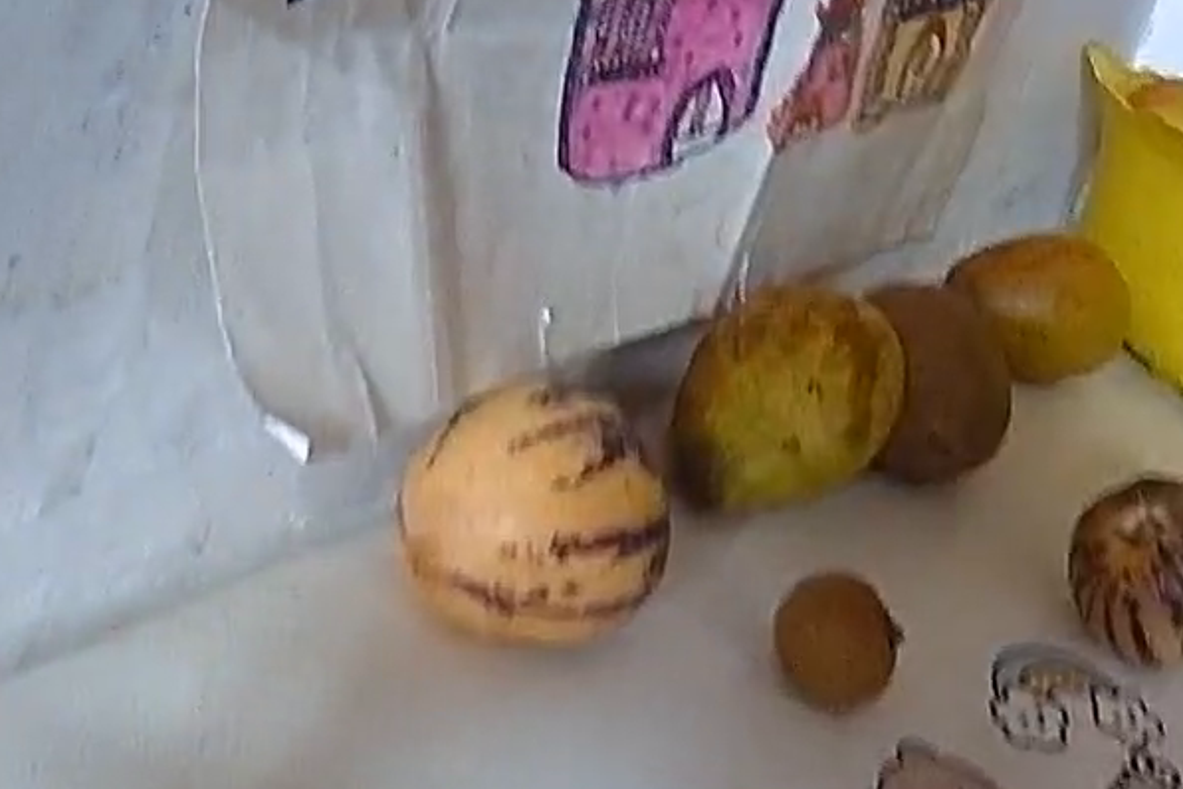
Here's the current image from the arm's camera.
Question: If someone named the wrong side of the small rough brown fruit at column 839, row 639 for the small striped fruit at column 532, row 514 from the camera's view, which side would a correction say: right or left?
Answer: left

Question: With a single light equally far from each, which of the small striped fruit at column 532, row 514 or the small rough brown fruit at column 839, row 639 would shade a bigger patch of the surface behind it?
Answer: the small striped fruit

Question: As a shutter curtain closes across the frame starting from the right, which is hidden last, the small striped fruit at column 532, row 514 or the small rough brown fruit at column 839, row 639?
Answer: the small striped fruit

